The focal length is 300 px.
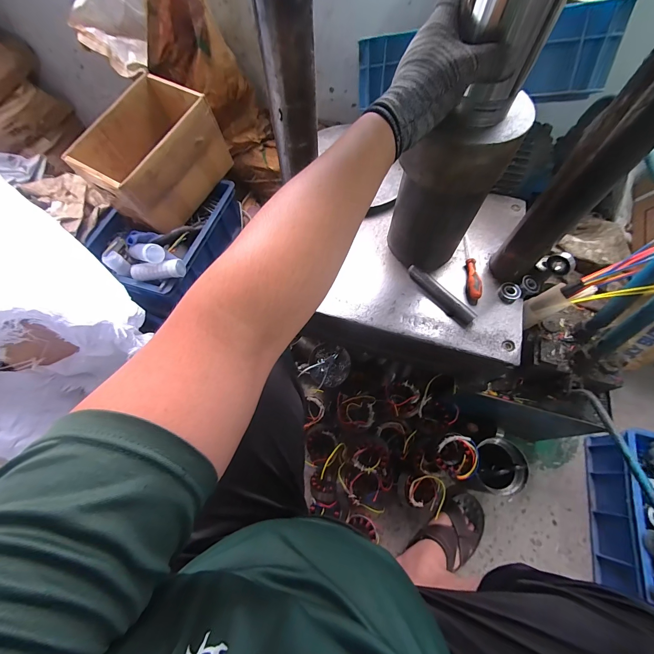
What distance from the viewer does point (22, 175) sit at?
1037 mm

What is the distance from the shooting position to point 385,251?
0.590 meters

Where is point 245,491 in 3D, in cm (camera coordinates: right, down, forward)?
(-11.3, 22.7, 41.8)

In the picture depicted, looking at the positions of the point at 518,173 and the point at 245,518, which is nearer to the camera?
the point at 245,518

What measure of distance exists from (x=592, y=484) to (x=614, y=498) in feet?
0.228

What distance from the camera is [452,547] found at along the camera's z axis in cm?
71.0

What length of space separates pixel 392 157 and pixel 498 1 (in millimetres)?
152

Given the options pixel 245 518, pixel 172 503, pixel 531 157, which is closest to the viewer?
pixel 172 503

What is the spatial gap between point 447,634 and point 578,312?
2.046 feet

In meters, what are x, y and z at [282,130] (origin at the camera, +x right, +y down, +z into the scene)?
(-0.063, -0.278, 0.427)

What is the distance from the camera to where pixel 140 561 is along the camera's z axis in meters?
0.157

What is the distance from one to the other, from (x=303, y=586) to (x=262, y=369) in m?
0.226

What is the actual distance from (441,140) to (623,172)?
0.215 metres

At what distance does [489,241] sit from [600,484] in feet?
2.403

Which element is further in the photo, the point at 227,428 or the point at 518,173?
the point at 518,173

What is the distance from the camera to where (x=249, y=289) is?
0.683ft

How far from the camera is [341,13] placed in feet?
2.551

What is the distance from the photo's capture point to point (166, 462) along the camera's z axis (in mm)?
173

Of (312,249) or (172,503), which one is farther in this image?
(312,249)

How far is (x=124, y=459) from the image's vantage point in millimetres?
164

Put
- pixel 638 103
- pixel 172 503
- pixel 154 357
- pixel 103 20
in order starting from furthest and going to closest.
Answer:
pixel 103 20 → pixel 638 103 → pixel 154 357 → pixel 172 503

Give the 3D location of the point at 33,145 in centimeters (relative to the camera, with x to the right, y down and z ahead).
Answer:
(-109.6, -67.6, 112.9)

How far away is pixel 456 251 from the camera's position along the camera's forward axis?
1.930 feet
